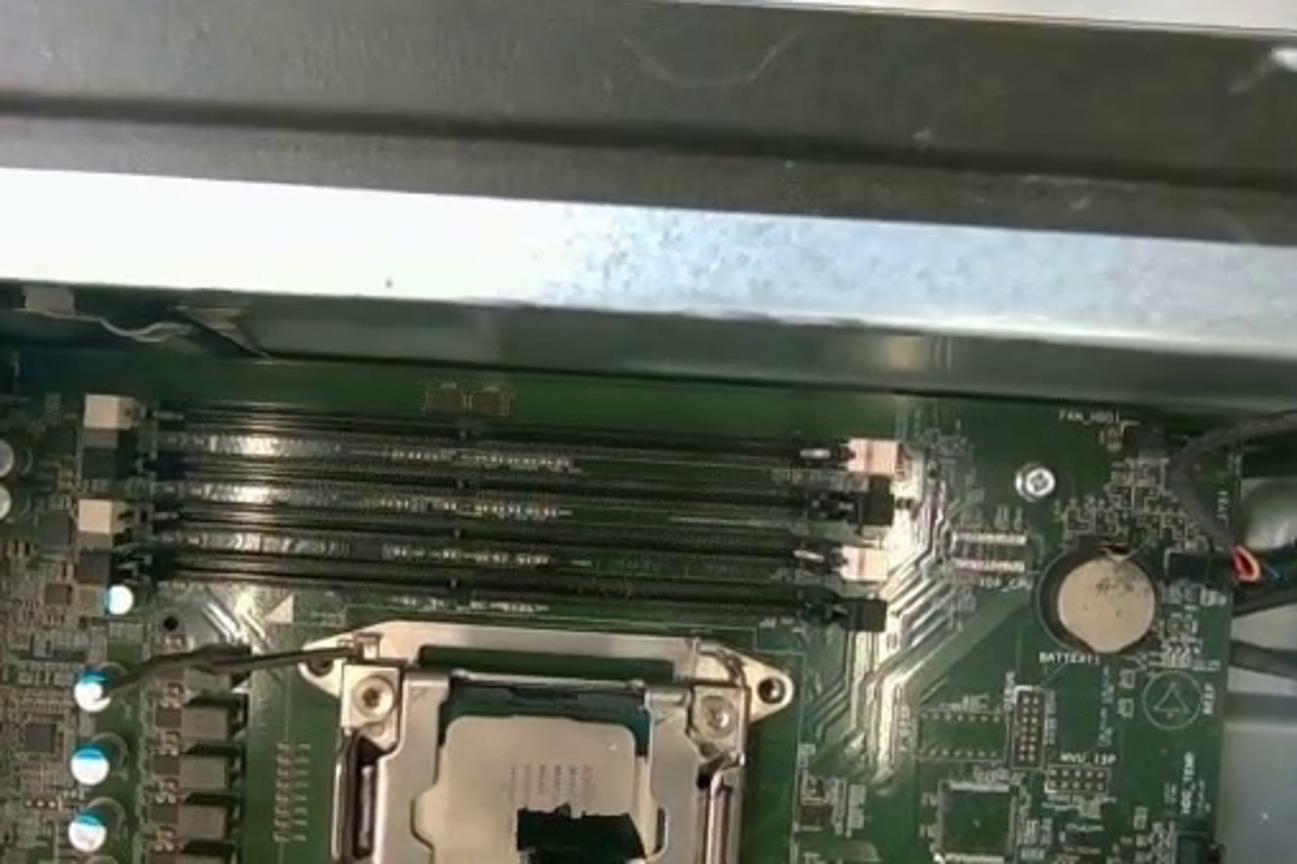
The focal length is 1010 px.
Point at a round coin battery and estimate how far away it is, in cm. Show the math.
Position in the image: (1102, 597)
Opposite edges: (1086, 650), (1107, 545)
Apparent size = sqrt((1107 - 1086)**2 + (650 - 545)**2) = 107 px
Real size ~ 2.2 cm
Depth = focal length * real size / apparent size = 1010 * 2.2 / 107 = 20.8 cm
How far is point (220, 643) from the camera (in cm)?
21.4
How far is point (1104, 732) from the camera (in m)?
0.21
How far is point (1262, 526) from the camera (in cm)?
22.7
